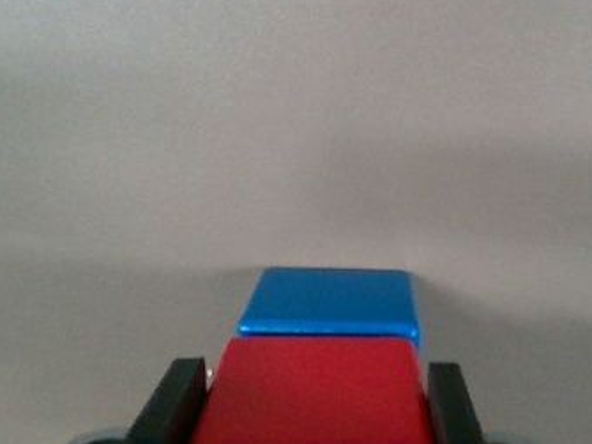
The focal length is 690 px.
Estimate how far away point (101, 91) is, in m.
0.225
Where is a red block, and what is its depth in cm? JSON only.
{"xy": [313, 441], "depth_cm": 13.8}
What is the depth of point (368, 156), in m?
0.226
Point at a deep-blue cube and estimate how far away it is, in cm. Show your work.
Location: (297, 299)
Edges: (249, 299), (413, 307)
Size in the image = √((413 − 249)² + (307 − 299)²) = 164 px
True size ≈ 5.0 cm
Distance from the camera = focal length × true size / size in the image = 690 × 5.0 / 164 = 21.0 cm
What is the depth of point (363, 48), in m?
0.221
